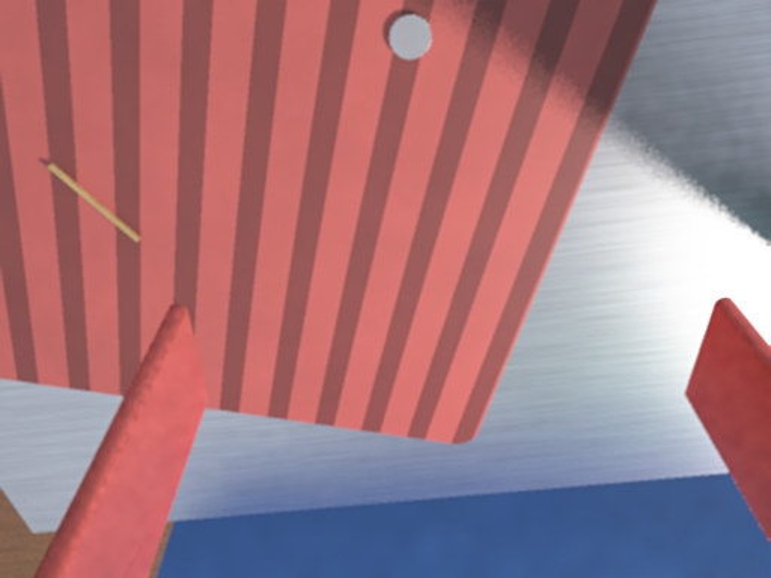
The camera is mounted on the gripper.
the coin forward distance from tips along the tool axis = 0.217 metres.
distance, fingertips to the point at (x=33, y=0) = 0.277 metres.
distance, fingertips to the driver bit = 0.282 metres.
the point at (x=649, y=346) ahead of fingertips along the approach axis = 0.223 metres.
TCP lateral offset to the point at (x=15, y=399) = Left by 0.258 metres.
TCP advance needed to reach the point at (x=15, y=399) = 0.220 metres.
